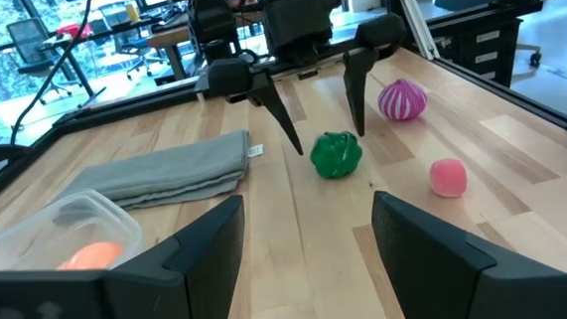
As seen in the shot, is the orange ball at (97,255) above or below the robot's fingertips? below
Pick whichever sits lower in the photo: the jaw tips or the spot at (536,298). the spot at (536,298)
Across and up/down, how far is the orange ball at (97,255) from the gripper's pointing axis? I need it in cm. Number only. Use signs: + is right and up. (-12.5, -7.8)
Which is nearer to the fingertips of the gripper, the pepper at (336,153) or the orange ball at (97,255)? orange ball
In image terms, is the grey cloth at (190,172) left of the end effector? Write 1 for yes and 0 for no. 1
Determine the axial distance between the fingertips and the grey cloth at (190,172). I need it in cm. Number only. 26.5
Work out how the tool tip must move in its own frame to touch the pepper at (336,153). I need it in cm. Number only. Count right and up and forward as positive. (4.8, -5.4, 20.1)
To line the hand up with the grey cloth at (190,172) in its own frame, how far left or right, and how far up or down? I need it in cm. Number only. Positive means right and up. (-11.7, -10.3)
